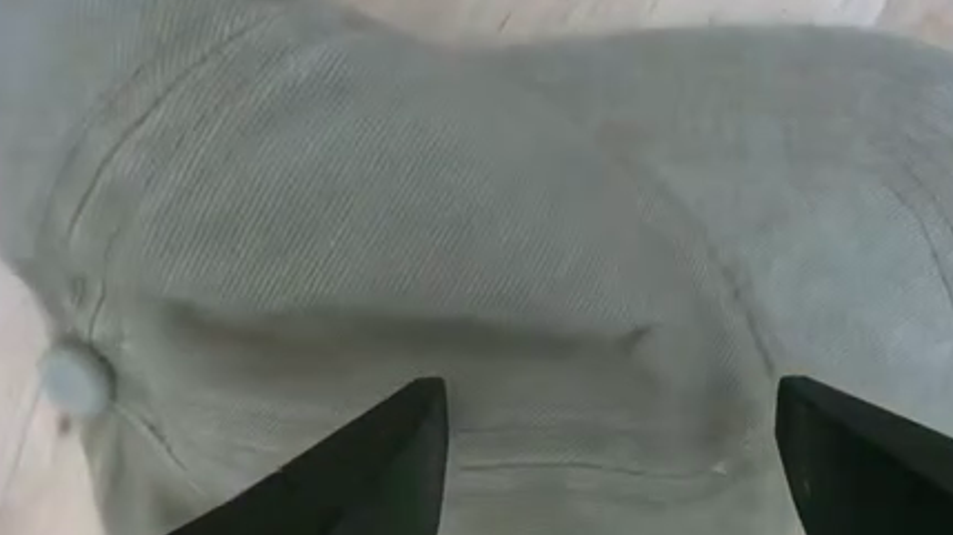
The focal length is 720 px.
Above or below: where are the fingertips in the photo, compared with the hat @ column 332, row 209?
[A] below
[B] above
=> [A]
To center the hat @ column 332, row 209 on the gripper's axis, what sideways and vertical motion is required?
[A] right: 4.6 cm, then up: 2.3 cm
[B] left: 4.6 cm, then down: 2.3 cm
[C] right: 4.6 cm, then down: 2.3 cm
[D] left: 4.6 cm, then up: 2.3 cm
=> [D]
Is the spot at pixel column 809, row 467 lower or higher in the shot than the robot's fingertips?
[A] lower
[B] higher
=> [A]
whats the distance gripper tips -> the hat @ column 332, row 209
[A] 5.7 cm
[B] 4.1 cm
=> [A]
